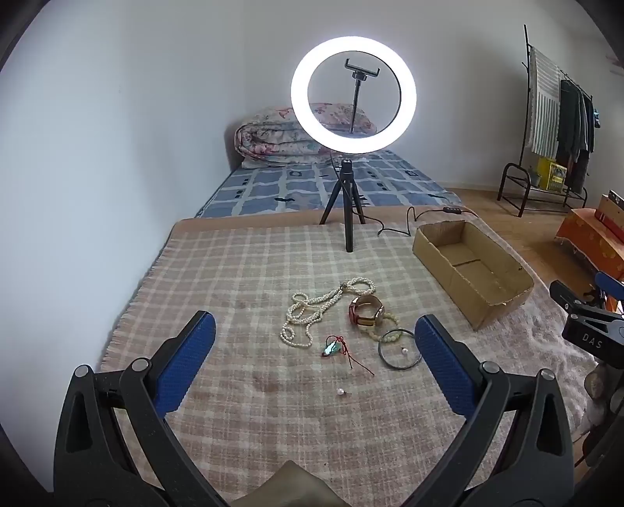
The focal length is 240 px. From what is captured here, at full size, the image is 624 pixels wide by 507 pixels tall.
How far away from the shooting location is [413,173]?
1.118 m

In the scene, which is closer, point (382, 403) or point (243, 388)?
point (382, 403)

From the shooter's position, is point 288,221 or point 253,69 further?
point 253,69

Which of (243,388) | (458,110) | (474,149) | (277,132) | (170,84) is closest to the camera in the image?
(243,388)

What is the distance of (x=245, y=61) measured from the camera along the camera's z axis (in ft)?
4.135

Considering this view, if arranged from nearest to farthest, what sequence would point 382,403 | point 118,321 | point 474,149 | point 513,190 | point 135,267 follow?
point 382,403, point 118,321, point 135,267, point 474,149, point 513,190

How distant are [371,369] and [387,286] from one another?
179 millimetres

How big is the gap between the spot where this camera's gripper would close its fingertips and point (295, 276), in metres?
0.340

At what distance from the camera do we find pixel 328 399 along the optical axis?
0.867 feet

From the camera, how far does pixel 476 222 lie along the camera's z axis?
2.049 ft

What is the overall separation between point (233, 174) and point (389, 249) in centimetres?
95.6

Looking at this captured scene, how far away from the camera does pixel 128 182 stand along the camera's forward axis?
0.404 metres

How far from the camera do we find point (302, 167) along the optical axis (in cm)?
117.0

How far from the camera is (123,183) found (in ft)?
1.269

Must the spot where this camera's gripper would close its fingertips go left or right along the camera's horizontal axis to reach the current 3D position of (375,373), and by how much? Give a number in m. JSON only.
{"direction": "right", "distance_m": 0.086}

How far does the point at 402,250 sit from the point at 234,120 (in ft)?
3.940

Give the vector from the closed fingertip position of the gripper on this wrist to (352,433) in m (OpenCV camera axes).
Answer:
(0.047, 0.191, 0.090)

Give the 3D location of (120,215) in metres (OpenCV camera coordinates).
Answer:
(-0.408, -0.063, 0.385)

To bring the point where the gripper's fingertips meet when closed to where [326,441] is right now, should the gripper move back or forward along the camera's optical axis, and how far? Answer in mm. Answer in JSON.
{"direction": "forward", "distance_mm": 85}

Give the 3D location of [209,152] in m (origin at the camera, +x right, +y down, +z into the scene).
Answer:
(-0.438, -0.396, 0.897)

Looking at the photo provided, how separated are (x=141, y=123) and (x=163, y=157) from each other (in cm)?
13.9

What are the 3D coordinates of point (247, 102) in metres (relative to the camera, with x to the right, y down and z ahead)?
(-0.461, -1.007, 1.429)

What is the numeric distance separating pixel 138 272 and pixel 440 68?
84.22 inches

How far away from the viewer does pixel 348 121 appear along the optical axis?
107.3 centimetres

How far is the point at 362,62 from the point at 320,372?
1.787 feet

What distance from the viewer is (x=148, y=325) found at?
1.132ft

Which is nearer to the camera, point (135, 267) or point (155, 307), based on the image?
point (155, 307)
